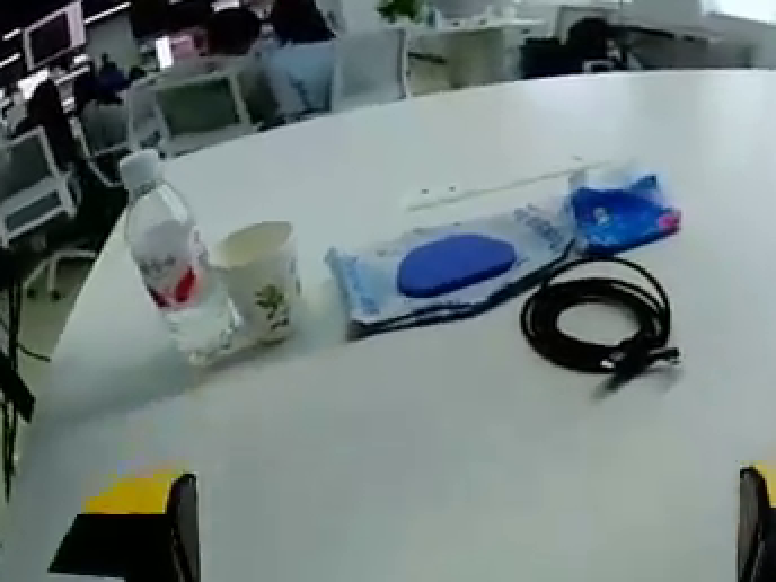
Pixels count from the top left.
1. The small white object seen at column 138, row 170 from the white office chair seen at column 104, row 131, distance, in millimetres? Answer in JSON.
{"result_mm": 2736}
